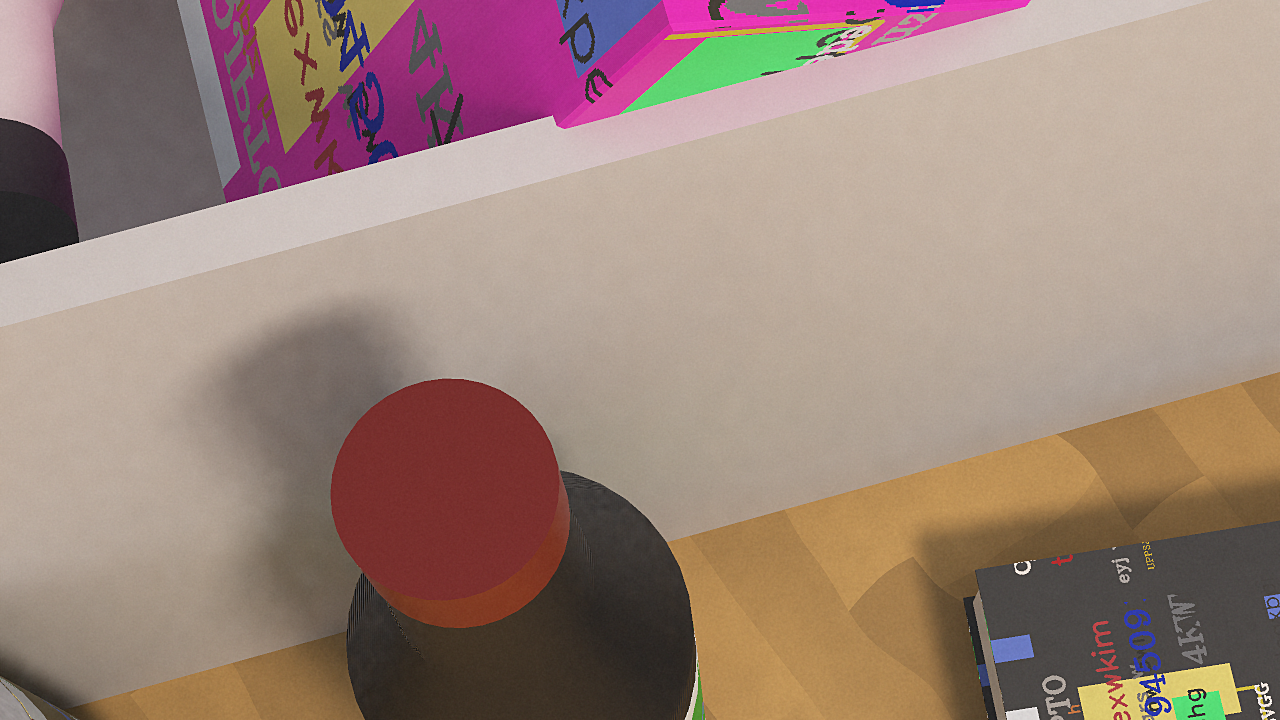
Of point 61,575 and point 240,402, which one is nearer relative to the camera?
point 240,402

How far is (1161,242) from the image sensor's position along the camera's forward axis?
1.304ft

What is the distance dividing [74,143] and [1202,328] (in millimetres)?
289

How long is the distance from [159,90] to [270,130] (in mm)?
167

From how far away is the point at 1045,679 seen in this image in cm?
46.2

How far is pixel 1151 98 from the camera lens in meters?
0.331

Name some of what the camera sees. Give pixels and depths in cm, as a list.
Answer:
- bottle (501, 573): 26.9 cm

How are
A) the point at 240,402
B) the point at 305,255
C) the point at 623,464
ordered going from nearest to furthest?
the point at 305,255, the point at 240,402, the point at 623,464

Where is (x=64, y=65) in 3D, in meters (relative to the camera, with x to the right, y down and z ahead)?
(-0.152, -0.078, 0.554)

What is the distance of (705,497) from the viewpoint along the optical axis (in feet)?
1.569

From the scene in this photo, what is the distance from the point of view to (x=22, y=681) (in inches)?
18.42

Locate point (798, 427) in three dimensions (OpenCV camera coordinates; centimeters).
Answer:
(3.4, 1.4, 44.7)

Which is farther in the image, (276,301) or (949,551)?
(949,551)

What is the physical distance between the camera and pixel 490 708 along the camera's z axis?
1.064 feet

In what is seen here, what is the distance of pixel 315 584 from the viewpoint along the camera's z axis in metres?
0.459

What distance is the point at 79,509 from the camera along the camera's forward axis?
37.4cm

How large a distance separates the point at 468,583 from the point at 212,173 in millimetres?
297

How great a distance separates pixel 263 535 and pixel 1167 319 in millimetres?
194
